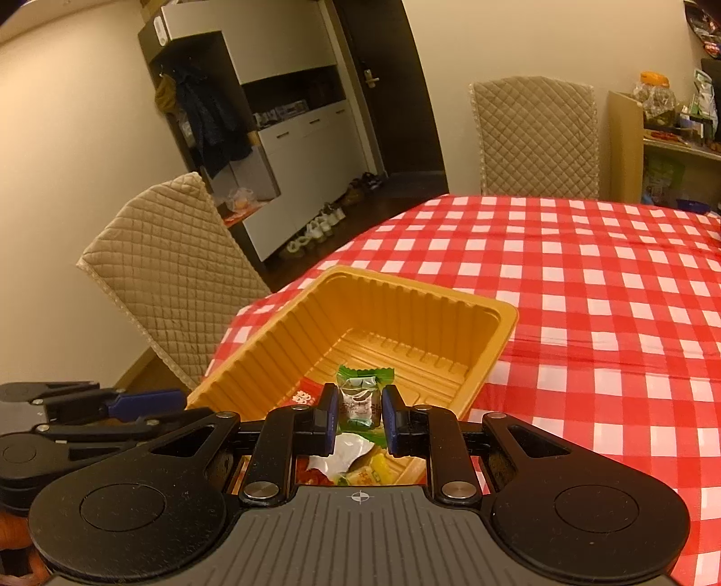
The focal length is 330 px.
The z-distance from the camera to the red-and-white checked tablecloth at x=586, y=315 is 30.1 cm.
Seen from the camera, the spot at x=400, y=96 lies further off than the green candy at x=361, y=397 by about 246.9 cm.
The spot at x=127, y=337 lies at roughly 174.8 cm from the camera.
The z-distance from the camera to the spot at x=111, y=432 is 11.9 cm.
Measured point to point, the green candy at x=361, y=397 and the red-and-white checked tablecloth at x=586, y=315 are 29.2 cm apart.
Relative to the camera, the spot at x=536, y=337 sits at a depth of 30.3 cm.
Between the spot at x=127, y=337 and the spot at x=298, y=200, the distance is 155.5 cm.
